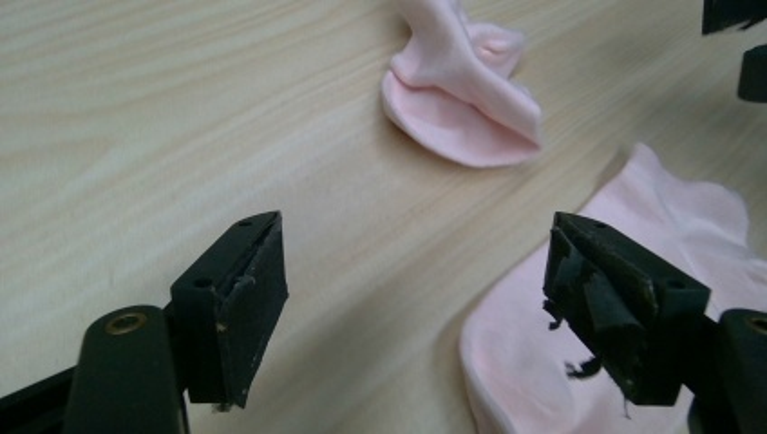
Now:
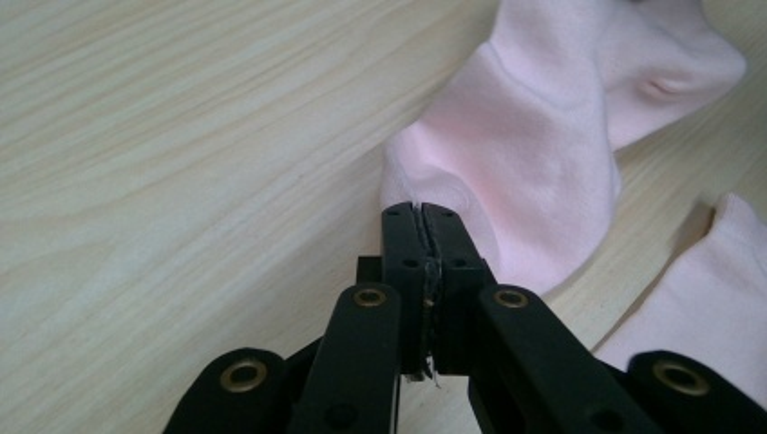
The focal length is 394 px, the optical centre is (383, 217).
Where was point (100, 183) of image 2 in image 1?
[102, 91]
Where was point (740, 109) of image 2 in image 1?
[654, 87]
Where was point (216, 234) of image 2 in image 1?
[206, 140]
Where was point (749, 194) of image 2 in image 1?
[658, 151]
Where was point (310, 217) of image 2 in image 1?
[289, 134]
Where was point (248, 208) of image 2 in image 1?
[236, 123]
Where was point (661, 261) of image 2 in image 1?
[585, 194]
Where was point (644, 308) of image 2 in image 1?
hidden
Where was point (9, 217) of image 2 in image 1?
[17, 111]
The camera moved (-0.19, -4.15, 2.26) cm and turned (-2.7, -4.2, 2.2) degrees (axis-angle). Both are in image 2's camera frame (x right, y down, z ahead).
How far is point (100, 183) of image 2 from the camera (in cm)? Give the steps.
Match in image 1: (102, 91)
Lens distortion: small
With the camera's turn undone = (102, 91) rotated by (2.7, 4.2, -2.2) degrees = (135, 87)
Shift in y = 87 − 183 = -96 px
Pixels from centre = 87 − 217 = -130 px
Depth = (focal length × move down − pixels from centre × move ahead) ÷ shift = (394 × (-4.15) − (-130) × 2.26) ÷ (-96) = (-1635.1 − (-293.8)) ÷ (-96) = -1341.3 ÷ (-96) = 14.0 cm
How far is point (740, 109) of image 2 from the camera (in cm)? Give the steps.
Match in image 1: (654, 87)
Lens distortion: small
With the camera's turn undone = (654, 87) rotated by (2.7, 4.2, -2.2) degrees = (698, 46)
Shift in y = 46 − 109 = -63 px
Pixels from centre = 46 − 217 = -171 px
Depth = (focal length × move down − pixels from centre × move ahead) ÷ shift = (394 × (-4.15) − (-171) × 2.26) ÷ (-63) = (-1635.1 − (-386.46)) ÷ (-63) = -1248.64 ÷ (-63) = 19.8 cm
